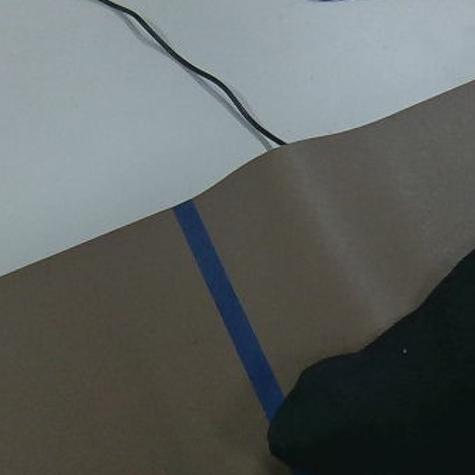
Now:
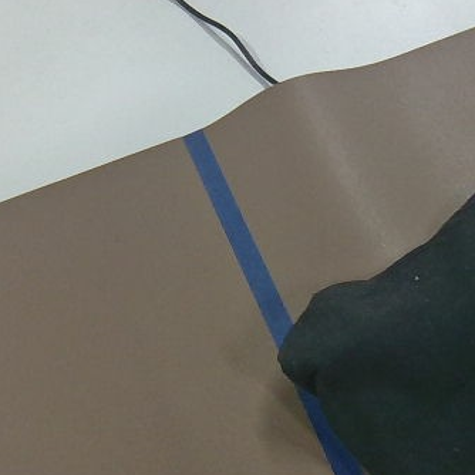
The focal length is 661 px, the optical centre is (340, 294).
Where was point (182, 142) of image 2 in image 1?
[172, 213]
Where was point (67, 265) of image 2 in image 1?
[60, 341]
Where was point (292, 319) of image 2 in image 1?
[282, 392]
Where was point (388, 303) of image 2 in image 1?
[376, 379]
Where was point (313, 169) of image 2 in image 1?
[302, 238]
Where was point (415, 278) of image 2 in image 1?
[403, 350]
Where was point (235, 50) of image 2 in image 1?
[228, 102]
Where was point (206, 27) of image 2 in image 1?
[200, 80]
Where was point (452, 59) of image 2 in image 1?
[439, 119]
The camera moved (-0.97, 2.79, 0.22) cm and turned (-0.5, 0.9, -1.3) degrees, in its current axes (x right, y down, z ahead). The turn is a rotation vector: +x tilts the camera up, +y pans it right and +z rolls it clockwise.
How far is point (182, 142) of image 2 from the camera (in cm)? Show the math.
Same point in image 1: (172, 213)
Lens distortion: small
With the camera's turn undone = (172, 213) rotated by (0.5, -0.9, 1.3) degrees = (163, 203)
Parallax in y = 203 − 142 = 61 px
Pixels from centre = 203 − 294 = -91 px
Depth = (focal length × move down − pixels from centre × move ahead) / parallax = (661 × 2.79 − (-91) × 0.22) / 61 = (1844.19 − (-20.02)) / 61 = 1864.21 / 61 = 30.6 cm
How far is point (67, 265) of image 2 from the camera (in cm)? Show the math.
Same point in image 1: (60, 341)
Lens distortion: small
With the camera's turn undone = (60, 341) rotated by (0.5, -0.9, 1.3) degrees = (47, 329)
Parallax in y = 329 − 265 = 64 px
Pixels from centre = 329 − 294 = 35 px
Depth = (focal length × move down − pixels from centre × move ahead) / parallax = (661 × 2.79 − 35 × 0.22) / 64 = (1844.19 − 7.7) / 64 = 1836.49 / 64 = 28.7 cm
